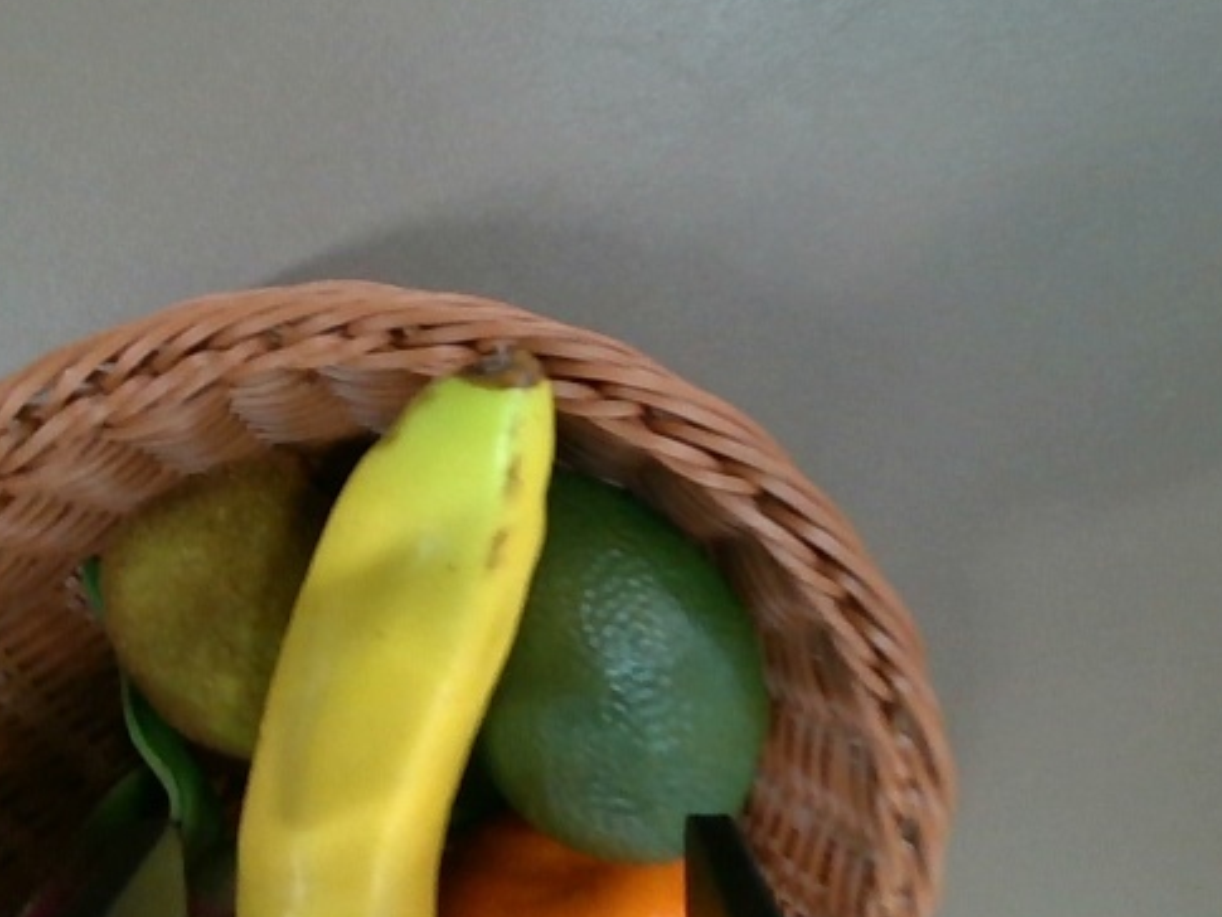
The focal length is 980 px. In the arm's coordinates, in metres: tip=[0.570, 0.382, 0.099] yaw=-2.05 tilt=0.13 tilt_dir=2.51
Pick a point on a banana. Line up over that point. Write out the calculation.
Banana: pixel (379, 739)
Where the gripper would land: (436, 815)
Error right in the image: about -0.009 m
Error up in the image: about 0.017 m
Image right, in the arm's axes = (cos(yaw), sin(yaw)) = (cos(-2.05), sin(-2.05)) = (-0.461, -0.887)
Image up, in the arm's axes = (-sin(yaw), cos(yaw)) = (0.887, -0.461)
Move = error right * image right + error up * image up = -0.009 * (-0.461, -0.887) + 0.017 * (0.887, -0.461) = (0.019, 0.000) m
Goal = tip + move = (0.570, 0.382) + (0.019, 0.000) = (0.589, 0.382) m
Distance to move = sqrt(0.019^2 + 0.000^2) = 0.019 m
Lined up before the move (within 0.02 m)? 0.019 < 0.02, so yes
